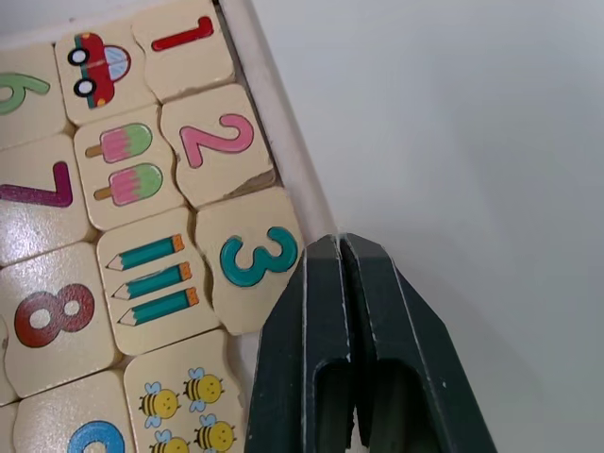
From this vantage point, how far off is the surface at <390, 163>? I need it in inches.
I'd estimate 4.4 in.
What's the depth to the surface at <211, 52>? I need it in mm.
117 mm, roughly.
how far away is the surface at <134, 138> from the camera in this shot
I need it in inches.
4.3 in.
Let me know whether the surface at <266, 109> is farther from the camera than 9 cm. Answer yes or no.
yes
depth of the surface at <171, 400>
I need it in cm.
Roughly 9.2 cm from the viewpoint.
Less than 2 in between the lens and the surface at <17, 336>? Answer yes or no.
no
